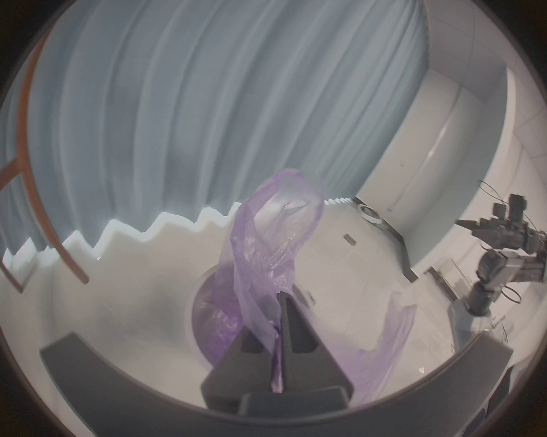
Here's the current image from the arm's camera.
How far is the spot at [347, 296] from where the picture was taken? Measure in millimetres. Roughly 622mm
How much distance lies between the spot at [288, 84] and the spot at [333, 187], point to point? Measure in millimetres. Roughly 960mm
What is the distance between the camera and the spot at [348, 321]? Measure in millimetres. Roughly 511mm
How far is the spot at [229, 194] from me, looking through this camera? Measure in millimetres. Roughly 615mm
